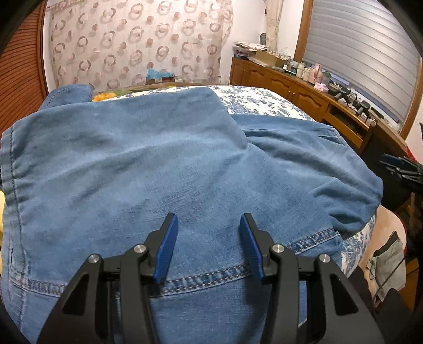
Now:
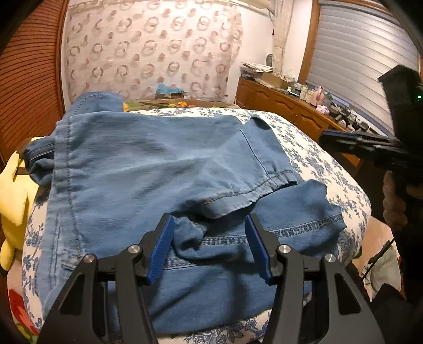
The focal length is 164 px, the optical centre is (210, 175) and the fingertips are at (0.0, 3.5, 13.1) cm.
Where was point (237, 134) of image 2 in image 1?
[210, 110]
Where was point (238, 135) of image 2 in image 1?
[211, 112]
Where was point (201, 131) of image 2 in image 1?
[159, 110]
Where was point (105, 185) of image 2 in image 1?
[48, 192]
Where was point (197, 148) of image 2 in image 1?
[151, 134]
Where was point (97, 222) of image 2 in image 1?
[36, 237]
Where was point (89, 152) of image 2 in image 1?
[31, 157]
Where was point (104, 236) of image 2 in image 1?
[42, 253]
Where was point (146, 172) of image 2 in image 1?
[85, 173]
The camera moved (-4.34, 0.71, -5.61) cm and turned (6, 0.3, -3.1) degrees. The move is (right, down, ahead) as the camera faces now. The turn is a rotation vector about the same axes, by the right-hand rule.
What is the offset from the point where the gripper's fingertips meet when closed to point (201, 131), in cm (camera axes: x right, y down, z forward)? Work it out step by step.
Same point in image 1: (159, 110)
Lens distortion: too large to triangulate
Estimated depth ≈ 23.9 cm
Right of the camera ≈ -1.3 cm
Down from the camera ≈ -6.7 cm
Offset = (right, down, depth) − fingertips = (-1.3, -6.7, 23.9) − (0.0, 3.5, 13.1) = (-1.3, -10.2, 10.8) cm
Is that point where the fingertips would close? no
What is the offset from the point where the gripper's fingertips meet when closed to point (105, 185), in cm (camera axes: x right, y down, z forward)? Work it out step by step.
Same point in image 1: (48, 192)
Lens distortion: too large to triangulate
Estimated depth ≈ 14.7 cm
Right of the camera ≈ -11.1 cm
Down from the camera ≈ 1.0 cm
Offset = (right, down, depth) − fingertips = (-11.1, 1.0, 14.7) − (0.0, 3.5, 13.1) = (-11.1, -2.5, 1.6) cm
Is that point where the fingertips would close? no
